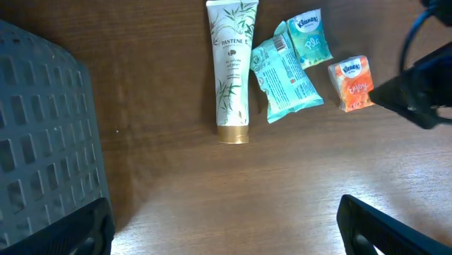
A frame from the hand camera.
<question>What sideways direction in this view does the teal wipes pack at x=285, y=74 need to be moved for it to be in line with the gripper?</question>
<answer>left</answer>
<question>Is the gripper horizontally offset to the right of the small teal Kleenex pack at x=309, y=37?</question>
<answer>no</answer>
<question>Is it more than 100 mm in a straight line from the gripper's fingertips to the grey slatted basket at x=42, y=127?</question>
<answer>yes</answer>
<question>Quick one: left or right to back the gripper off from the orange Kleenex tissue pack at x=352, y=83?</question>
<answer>left</answer>
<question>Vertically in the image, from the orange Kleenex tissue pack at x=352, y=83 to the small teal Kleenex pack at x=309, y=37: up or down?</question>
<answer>up</answer>
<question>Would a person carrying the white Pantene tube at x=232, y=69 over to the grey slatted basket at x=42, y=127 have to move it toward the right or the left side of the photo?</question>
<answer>left</answer>
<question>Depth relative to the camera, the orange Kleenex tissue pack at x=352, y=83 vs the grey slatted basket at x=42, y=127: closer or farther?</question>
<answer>farther</answer>
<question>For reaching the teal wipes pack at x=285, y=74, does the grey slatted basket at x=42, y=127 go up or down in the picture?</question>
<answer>up</answer>
